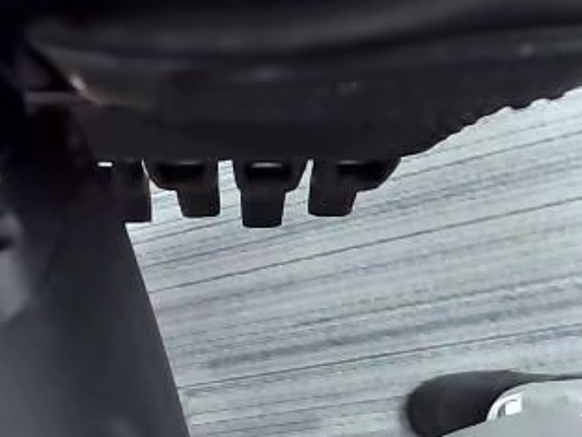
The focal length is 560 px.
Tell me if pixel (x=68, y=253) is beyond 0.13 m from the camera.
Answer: no
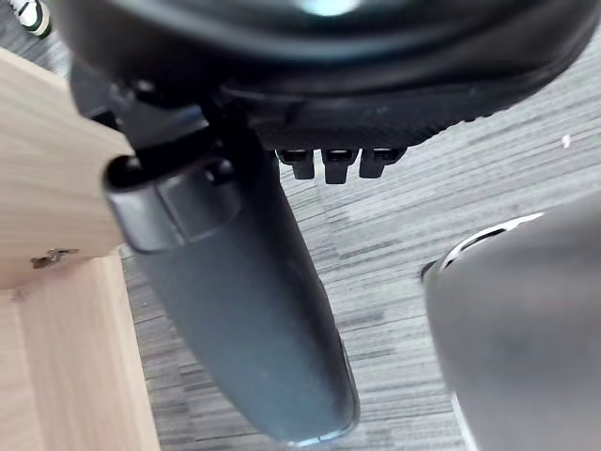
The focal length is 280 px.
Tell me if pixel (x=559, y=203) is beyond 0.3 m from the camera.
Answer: yes
